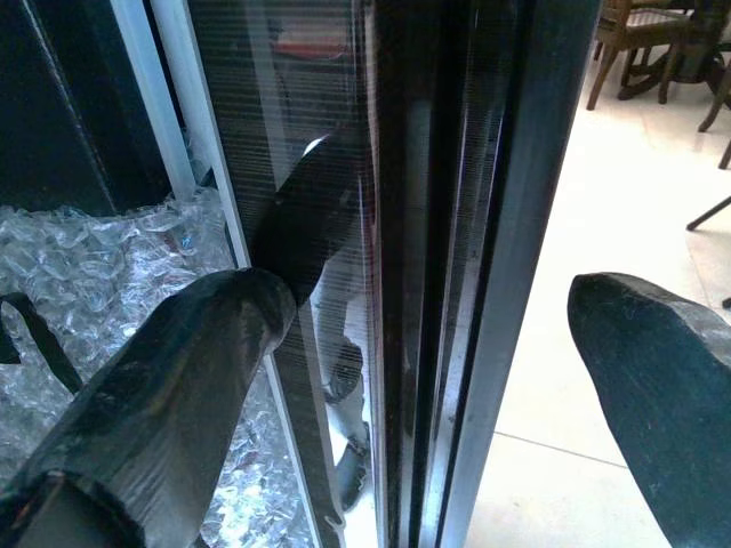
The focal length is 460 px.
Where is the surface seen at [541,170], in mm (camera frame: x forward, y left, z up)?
(91, -35, 20)

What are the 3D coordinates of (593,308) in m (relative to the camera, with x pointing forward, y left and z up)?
(0.089, -0.044, -0.007)

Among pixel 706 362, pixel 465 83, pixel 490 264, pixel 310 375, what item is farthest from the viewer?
pixel 310 375

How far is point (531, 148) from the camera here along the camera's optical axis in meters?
0.089

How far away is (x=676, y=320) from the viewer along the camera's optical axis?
68 millimetres

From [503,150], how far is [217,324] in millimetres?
62

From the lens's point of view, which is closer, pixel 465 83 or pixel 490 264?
pixel 465 83

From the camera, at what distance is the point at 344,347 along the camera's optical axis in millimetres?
120

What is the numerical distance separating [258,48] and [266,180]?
0.075 ft

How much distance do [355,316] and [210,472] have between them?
51mm

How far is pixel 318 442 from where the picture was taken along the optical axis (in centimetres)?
15.6

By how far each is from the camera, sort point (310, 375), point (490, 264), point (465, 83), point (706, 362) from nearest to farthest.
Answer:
1. point (706, 362)
2. point (465, 83)
3. point (490, 264)
4. point (310, 375)

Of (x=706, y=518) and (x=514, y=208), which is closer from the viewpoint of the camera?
(x=706, y=518)

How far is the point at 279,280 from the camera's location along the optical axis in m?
0.095

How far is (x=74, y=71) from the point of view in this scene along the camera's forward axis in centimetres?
7.7

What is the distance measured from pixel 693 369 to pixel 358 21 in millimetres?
69

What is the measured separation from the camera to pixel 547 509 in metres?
0.847

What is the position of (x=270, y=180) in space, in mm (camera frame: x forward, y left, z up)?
(85, 18, 17)

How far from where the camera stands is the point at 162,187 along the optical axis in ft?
0.303

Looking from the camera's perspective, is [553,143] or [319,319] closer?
[553,143]

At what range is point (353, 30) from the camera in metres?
0.068

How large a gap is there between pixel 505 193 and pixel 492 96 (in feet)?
0.068
